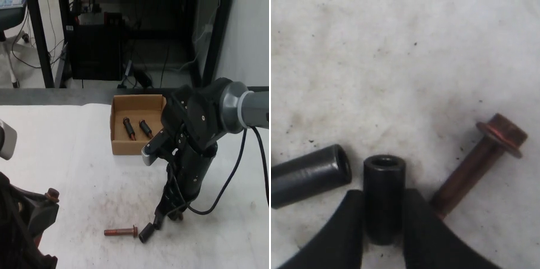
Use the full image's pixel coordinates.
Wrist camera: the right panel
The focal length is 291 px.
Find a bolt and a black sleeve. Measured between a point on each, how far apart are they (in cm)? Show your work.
Bolt: at (478, 161), depth ~ 11.8 cm
Black sleeve: at (383, 175), depth ~ 11.3 cm
Gap across the image ~ 3.9 cm
Depth gap = 11.8 - 11.3 = 0.5 cm
Total distance = sqrt(gap across the image**2 + depth gap**2) = sqrt(3.9**2 + 0.5**2) = 3.9 cm
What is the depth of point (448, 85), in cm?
12.2
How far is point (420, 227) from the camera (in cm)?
8.7
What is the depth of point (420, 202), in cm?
10.3
